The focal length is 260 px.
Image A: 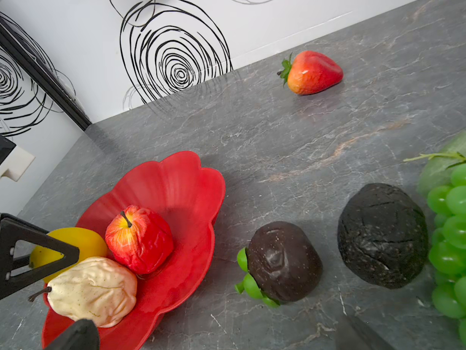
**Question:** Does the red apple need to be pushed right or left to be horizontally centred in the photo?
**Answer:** right

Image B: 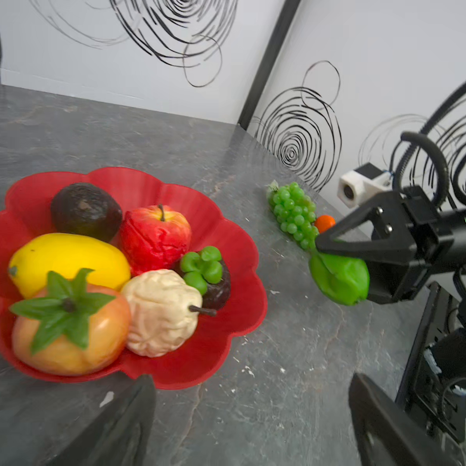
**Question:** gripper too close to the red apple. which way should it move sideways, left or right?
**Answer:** right

